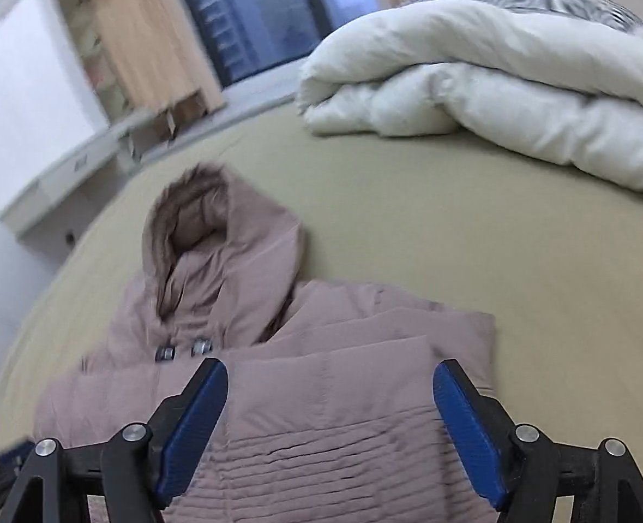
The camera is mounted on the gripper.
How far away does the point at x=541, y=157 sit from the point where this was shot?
~44.9 centimeters.
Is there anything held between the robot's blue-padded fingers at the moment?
No, nothing is gripped between the fingers, which are in front of a folded pinkish jacket.
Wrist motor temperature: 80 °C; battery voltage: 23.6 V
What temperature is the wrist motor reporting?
80 °C
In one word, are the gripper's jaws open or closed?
Open
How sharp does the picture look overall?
Slightly soft and blurry
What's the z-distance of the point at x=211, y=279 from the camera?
~41.4 centimeters.
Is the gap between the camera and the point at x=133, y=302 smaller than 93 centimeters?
Yes.
